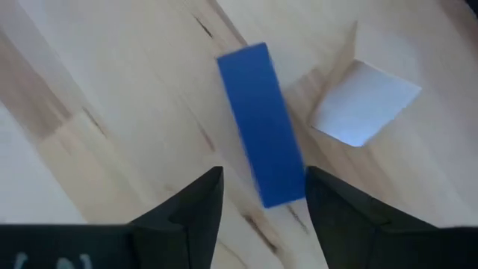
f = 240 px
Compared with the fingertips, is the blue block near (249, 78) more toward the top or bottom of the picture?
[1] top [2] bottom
1
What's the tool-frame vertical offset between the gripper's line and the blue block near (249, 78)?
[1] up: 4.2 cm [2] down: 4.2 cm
1
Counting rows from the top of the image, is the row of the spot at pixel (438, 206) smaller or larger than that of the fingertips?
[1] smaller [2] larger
2
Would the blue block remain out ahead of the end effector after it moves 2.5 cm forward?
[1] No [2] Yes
1
